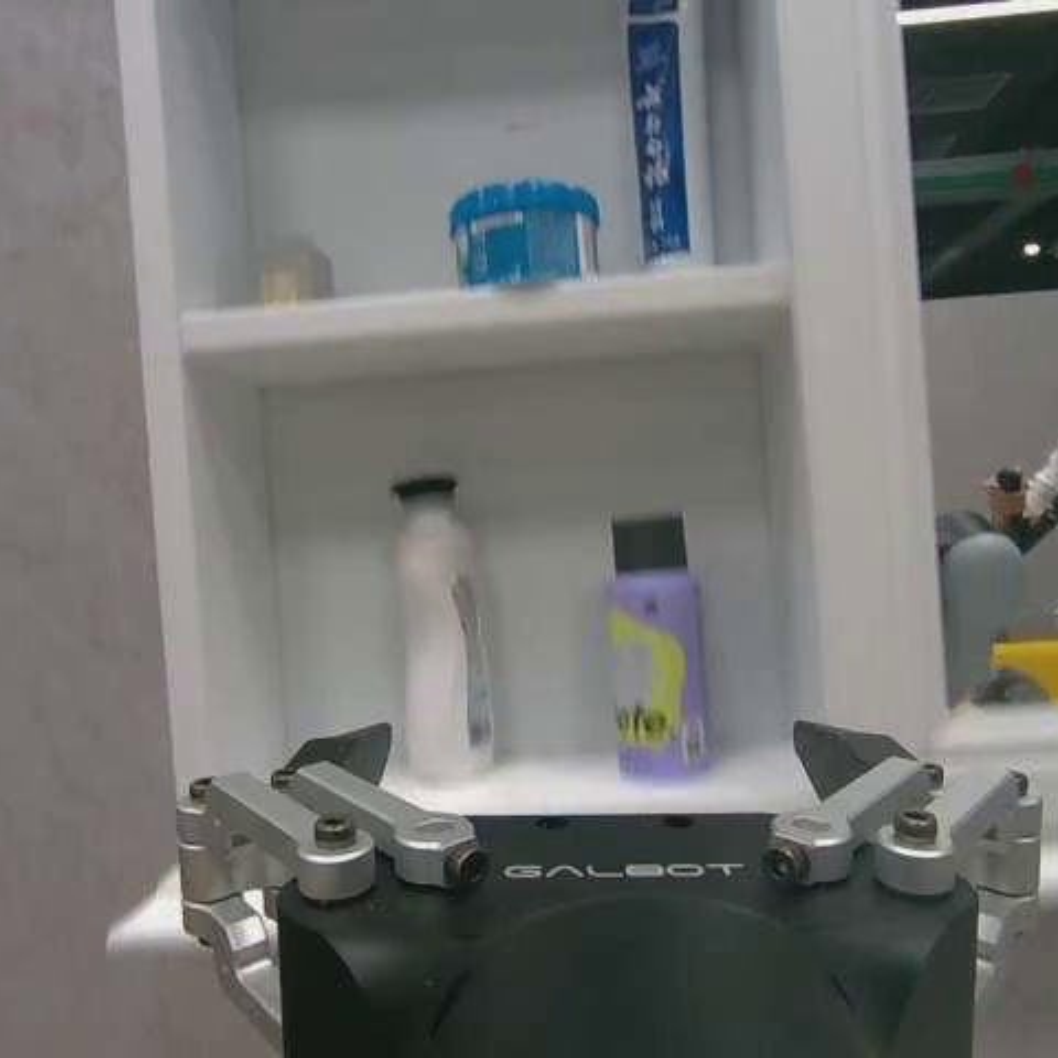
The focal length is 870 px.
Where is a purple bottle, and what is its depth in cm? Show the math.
Pixel: (657, 616)
Edges: (648, 518), (664, 775)
Apparent span = √((664 − 648)² + (775 − 518)²) = 257 px
Actual span ≈ 12.2 cm
Depth = focal length × actual span / apparent span = 870 × 12.2 / 257 = 41.3 cm
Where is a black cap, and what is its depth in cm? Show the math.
Pixel: (646, 541)
Edges: (613, 547), (683, 540)
Apparent span = √((683 − 613)² + (547 − 540)²) = 70 px
Actual span ≈ 3.3 cm
Depth = focal length × actual span / apparent span = 870 × 3.3 / 70 = 41.0 cm
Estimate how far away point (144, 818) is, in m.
0.509
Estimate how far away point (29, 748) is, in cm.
51.3
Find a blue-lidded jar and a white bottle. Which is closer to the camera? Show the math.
Blue-lidded jar: pixel (530, 230), depth ≈ 37.8 cm
White bottle: pixel (437, 563), depth ≈ 42.9 cm
Compare the depths: 37.8 < 42.9
Closer: blue-lidded jar
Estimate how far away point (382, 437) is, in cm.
48.6
